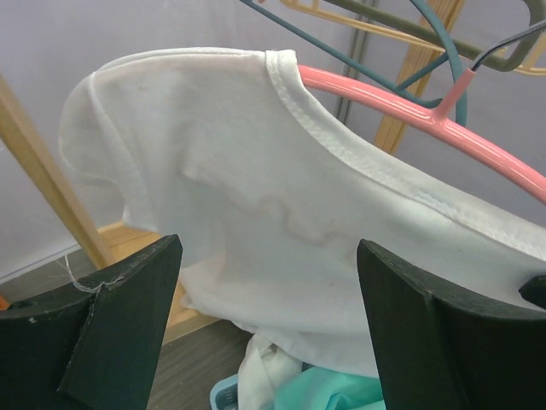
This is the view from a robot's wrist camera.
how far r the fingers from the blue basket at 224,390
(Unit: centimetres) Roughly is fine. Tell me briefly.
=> The gap from the gripper tips to the blue basket at 224,390 is around 36cm.
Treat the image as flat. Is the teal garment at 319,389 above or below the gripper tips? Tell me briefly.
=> In the image, the teal garment at 319,389 is below the gripper tips.
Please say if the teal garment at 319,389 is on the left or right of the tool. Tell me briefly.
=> Relative to my fingers, the teal garment at 319,389 is on my right.
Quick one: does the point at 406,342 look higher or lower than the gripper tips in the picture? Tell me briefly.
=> The point at 406,342 is lower in the picture.
